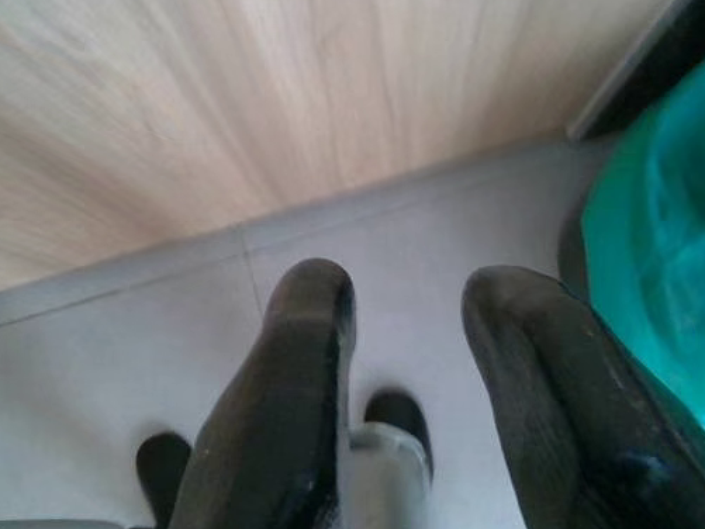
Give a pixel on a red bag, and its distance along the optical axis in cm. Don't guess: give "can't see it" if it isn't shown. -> can't see it
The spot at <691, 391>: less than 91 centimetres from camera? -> yes
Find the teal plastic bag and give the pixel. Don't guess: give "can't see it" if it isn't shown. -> <700, 246>
